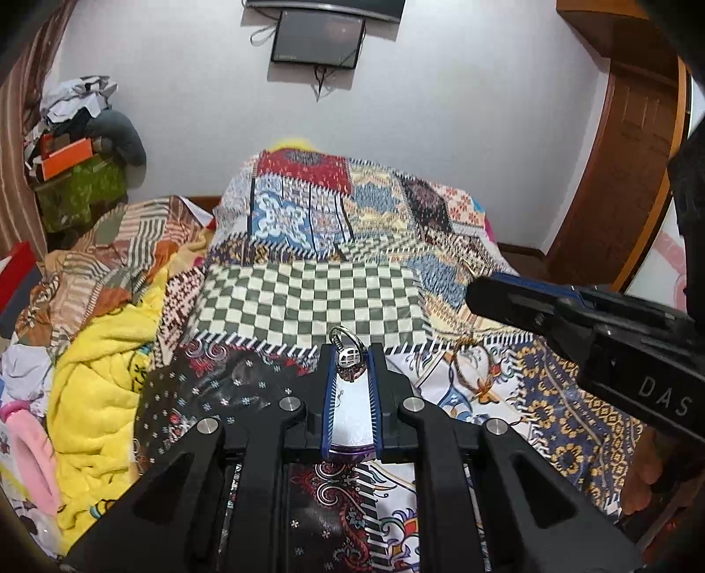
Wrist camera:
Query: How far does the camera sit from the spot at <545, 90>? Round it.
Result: Approximately 43 inches
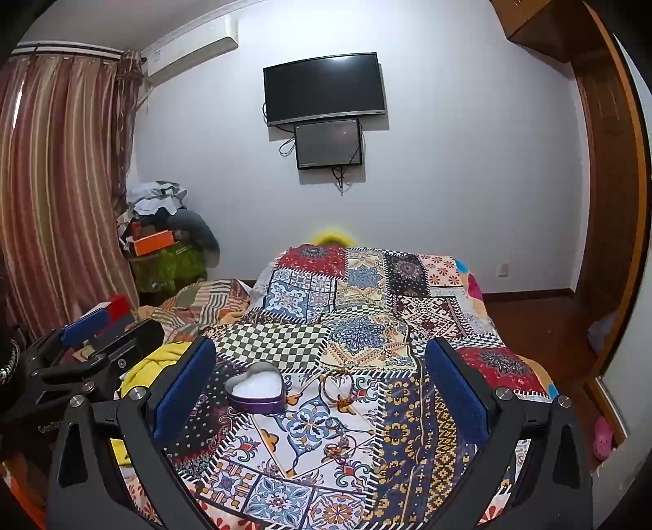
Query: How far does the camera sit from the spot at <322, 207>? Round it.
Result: Approximately 62 inches
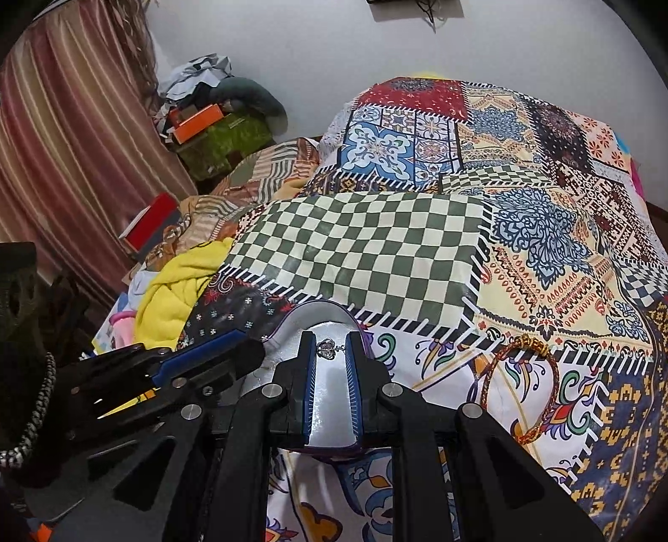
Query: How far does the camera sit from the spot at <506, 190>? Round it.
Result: Approximately 8 inches
